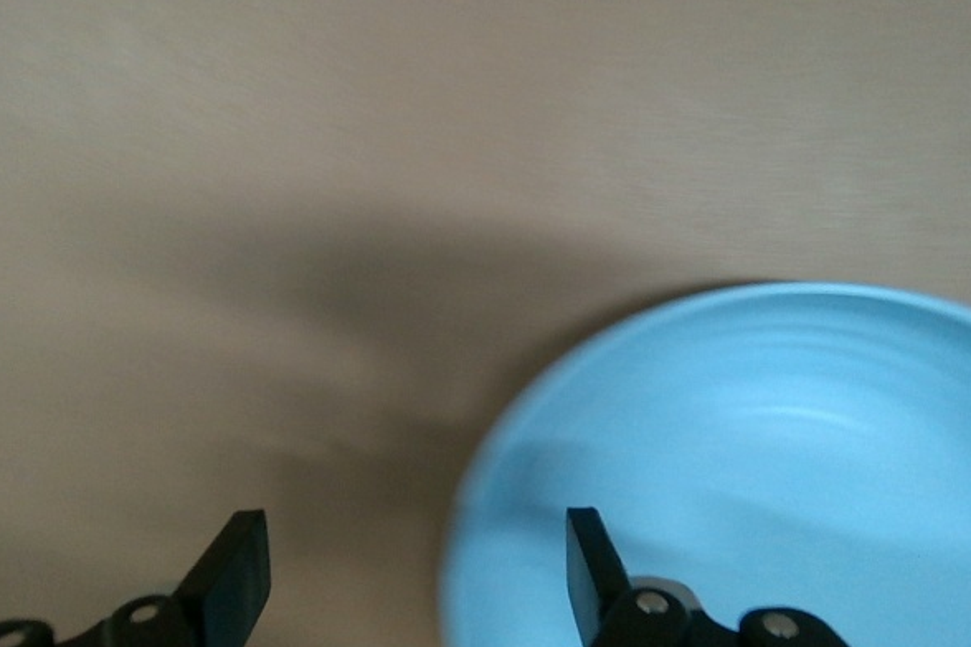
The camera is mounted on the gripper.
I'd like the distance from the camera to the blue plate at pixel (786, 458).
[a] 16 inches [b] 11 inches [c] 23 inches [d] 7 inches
d
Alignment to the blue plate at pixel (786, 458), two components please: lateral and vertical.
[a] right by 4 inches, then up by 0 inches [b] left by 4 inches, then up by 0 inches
a
